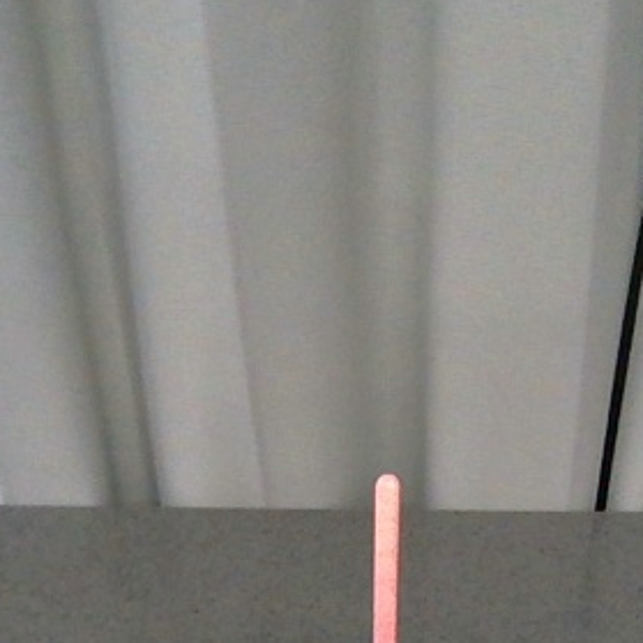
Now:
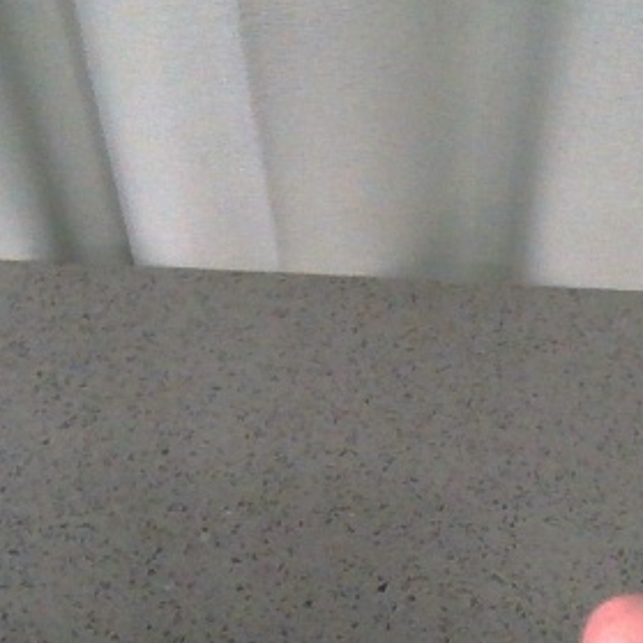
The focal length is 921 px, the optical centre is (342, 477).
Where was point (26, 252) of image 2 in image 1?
[93, 500]
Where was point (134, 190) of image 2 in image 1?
[170, 457]
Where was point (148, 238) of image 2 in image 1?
[177, 489]
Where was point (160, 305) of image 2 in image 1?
[186, 529]
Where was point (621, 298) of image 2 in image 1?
[489, 515]
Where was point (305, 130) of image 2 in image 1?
[282, 417]
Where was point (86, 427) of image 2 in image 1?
[144, 601]
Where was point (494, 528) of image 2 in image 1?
out of view
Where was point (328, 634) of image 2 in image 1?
out of view
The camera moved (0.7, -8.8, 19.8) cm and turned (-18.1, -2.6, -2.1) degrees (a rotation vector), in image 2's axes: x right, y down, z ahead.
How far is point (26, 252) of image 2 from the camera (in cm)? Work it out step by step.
Match in image 1: (93, 500)
Lens distortion: small
With the camera's turn undone = (93, 500) rotated by (18.1, 2.6, 2.1) degrees = (132, 194)
Parallax in x = 132 − 26 = 106 px
Pixels from centre = 132 − 342 = -210 px
Depth = (focal length × move right − pixels from centre × move ahead) ÷ parallax = (921 × 0.7 − (-210) × 19.8) ÷ 106 = (644.7 − (-4158)) ÷ 106 = 4802.7 ÷ 106 = 45.3 cm
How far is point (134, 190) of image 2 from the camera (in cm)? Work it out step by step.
Match in image 1: (170, 457)
Lens distortion: small
With the camera's turn undone = (170, 457) rotated by (18.1, 2.6, 2.1) degrees = (211, 149)
Parallax in x = 211 − 134 = 77 px
Pixels from centre = 211 − 342 = -131 px
Depth = (focal length × move right − pixels from centre × move ahead) ÷ parallax = (921 × 0.7 − (-131) × 19.8) ÷ 77 = (644.7 − (-2593.8)) ÷ 77 = 3238.5 ÷ 77 = 42.1 cm
